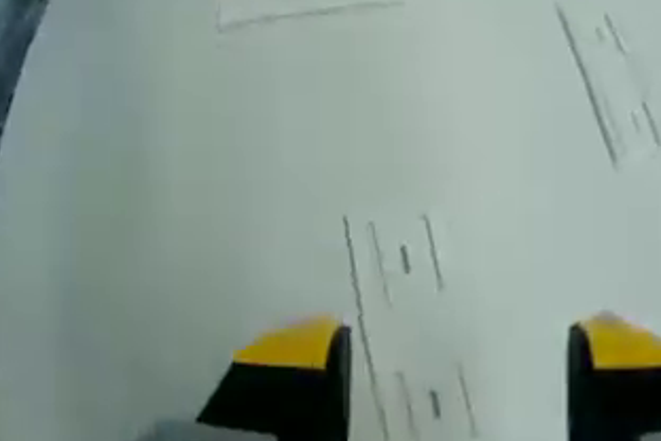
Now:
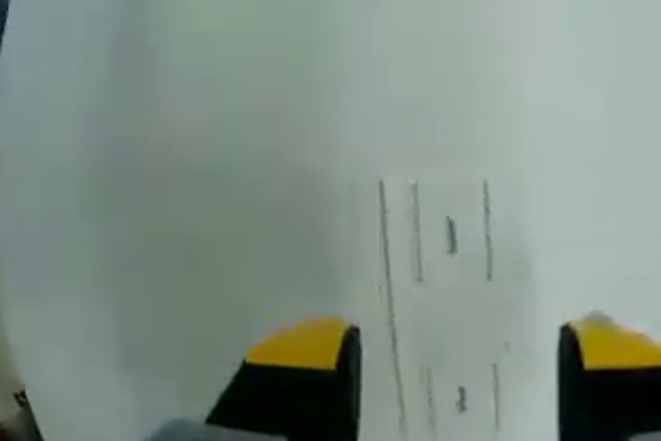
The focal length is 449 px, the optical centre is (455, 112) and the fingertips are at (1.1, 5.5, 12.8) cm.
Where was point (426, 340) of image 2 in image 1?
[396, 350]
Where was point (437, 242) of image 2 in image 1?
[394, 265]
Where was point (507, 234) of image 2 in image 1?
[451, 256]
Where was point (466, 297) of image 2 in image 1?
[424, 311]
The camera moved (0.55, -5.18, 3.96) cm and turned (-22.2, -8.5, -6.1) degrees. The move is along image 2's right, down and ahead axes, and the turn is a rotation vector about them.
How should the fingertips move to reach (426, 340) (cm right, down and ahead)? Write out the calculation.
Match in image 1: (396, 350)
Lens distortion: noticeable, but triangulation still works here
Without the rotation = (396, 350) rotated by (22.2, 8.5, 6.1) degrees = (453, 153)
Disparity in y = 153 − 340 = -187 px
Pixels from centre = 153 − 112 = 41 px
Depth = (focal length × move down − pixels from centre × move ahead) / disparity = (449 × (-5.18) − 41 × 3.96) / (-187) = (-2325.82 − 162.36) / (-187) = -2488.18 / (-187) = 13.3 cm
Right of the camera ≈ -0.9 cm
Down from the camera ≈ 7.4 cm
From the fingertips = (right, down, depth) − fingertips = (-0.9, 7.4, 13.3) − (1.1, 5.5, 12.8) = (-2.0, 1.9, 0.5) cm
Between the fingers? no
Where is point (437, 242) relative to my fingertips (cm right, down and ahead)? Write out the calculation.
Match in image 1: (394, 265)
Lens distortion: small
Without the rotation = (394, 265) rotated by (22.2, 8.5, 6.1) degrees = (457, 82)
Disparity in y = 82 − 242 = -160 px
Pixels from centre = 82 − 112 = -30 px
Depth = (focal length × move down − pixels from centre × move ahead) / disparity = (449 × (-5.18) − (-30) × 3.96) / (-160) = (-2325.82 − (-118.8)) / (-160) = -2207.02 / (-160) = 13.8 cm
Right of the camera = (x − centre x) × depth / focal length = (437 − 455) × 13.8 / 449 = -0.6 cm
Down from the camera = (y − centre y) × depth / focal length = (242 − 112) × 13.8 / 449 = 4.0 cm
From the fingertips = (right, down, depth) − fingertips = (-0.6, 4.0, 13.8) − (1.1, 5.5, 12.8) = (-1.7, -1.5, 1.0) cm
Between the fingers? maybe
